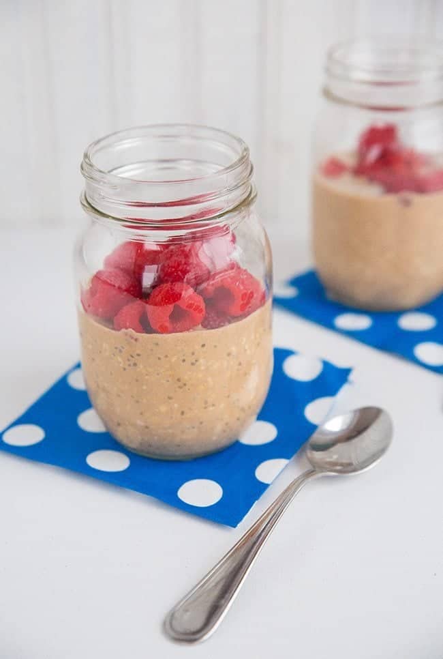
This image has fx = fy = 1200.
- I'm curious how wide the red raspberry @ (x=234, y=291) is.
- 1.0 in
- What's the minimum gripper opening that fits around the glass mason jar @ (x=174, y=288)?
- 2.9 in
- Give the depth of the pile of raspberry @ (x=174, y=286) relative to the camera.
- 17.9 in
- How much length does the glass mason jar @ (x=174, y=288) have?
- 5.1 in
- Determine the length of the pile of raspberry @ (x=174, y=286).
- 2.6 in
